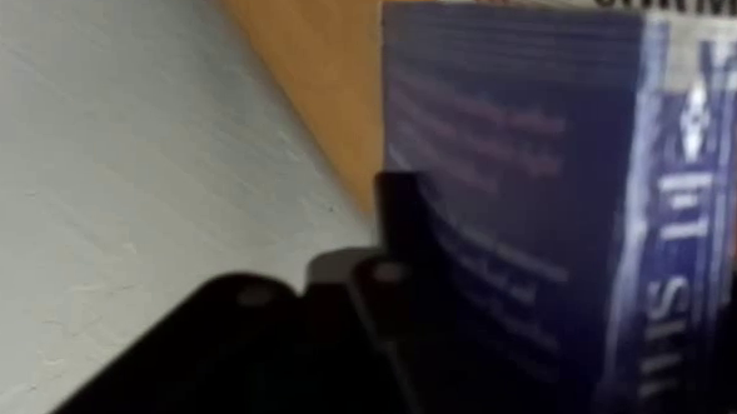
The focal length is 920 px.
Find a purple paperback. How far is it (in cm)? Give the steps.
Location: (558, 108)
Edge pixels: (545, 382), (565, 10)
Apparent size = √((565 - 545)² + (382 - 10)²) = 373 px
True size ≈ 4.9 cm
Depth = focal length · true size / apparent size = 920 · 4.9 / 373 = 12.1 cm
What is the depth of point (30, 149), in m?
0.338
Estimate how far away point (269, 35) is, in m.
0.337
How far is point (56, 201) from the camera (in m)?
0.335
